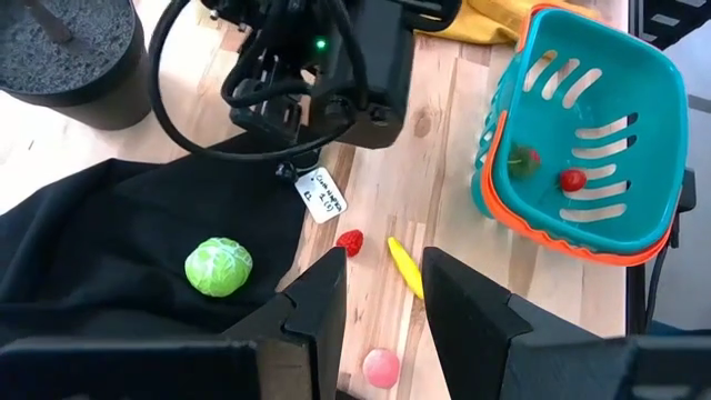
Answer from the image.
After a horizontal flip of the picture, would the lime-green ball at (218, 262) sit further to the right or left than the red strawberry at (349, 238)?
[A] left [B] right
[B] right
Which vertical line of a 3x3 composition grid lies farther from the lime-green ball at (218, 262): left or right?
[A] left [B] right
[B] right
